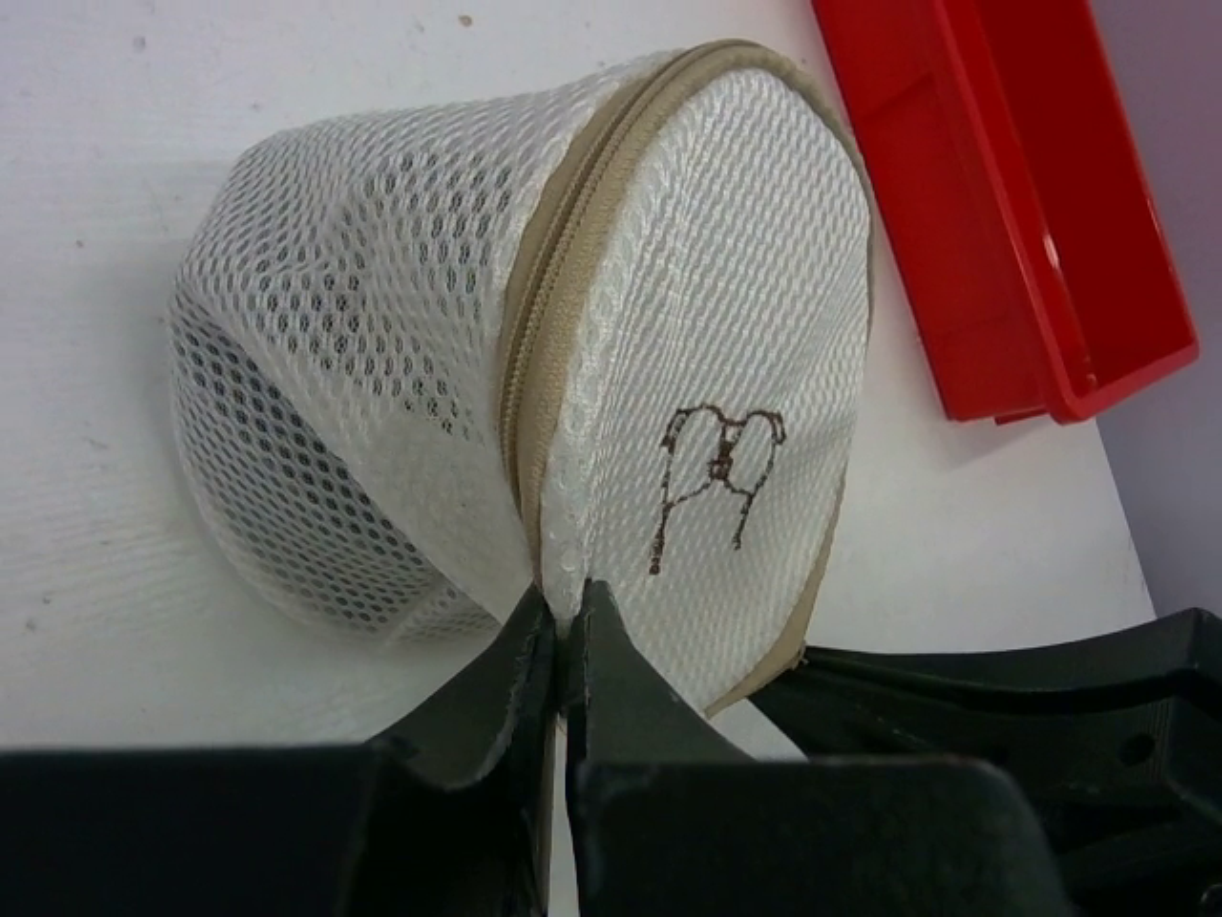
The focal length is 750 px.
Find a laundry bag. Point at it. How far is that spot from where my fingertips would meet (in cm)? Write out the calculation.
Where the fingertips would meet: at (581, 587), depth ≈ 14.8 cm
Laundry bag: at (503, 344), depth ≈ 12.0 cm
Ahead = object depth − fingertip depth = 12.0 − 14.8 = -2.8 cm
Right of the fingertips ≈ -1.1 cm
Down from the fingertips ≈ -4.4 cm
Total distance = √(ahead² + right² + down²) = √((-2.8)² + (-1.1)² + (-4.4)²) = 5.3 cm
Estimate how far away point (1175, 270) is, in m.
0.587
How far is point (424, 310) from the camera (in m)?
0.132
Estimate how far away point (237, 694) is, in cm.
21.0
